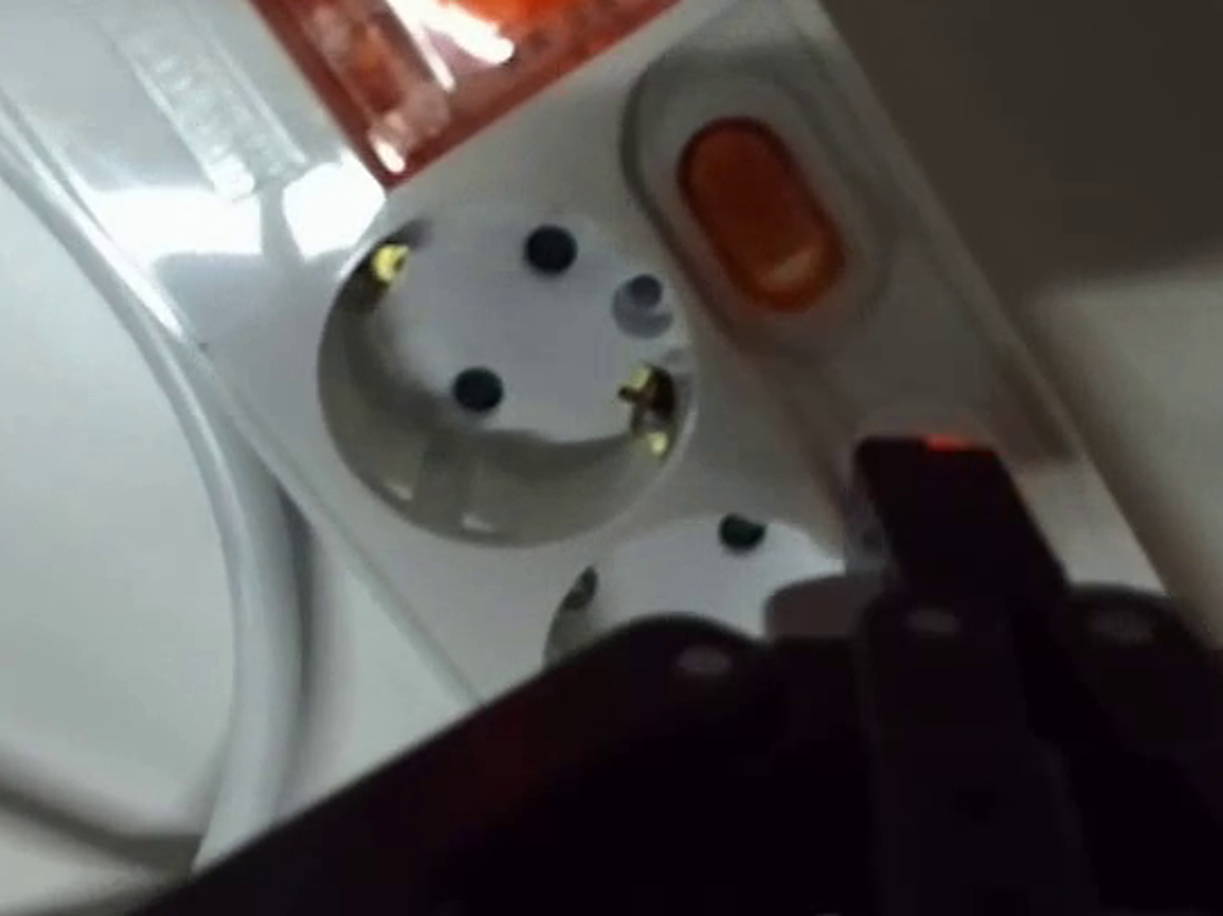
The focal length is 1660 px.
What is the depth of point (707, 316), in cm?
17.3
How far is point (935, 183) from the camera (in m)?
0.206
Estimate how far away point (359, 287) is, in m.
0.174
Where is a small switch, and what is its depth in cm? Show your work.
Pixel: (759, 213)
Edge pixels: (704, 130), (814, 306)
Span in the image = √((814 - 704)² + (306 - 130)²) = 208 px
Actual span ≈ 2.2 cm
Distance = focal length · actual span / span in the image = 1660 · 2.2 / 208 = 17.6 cm
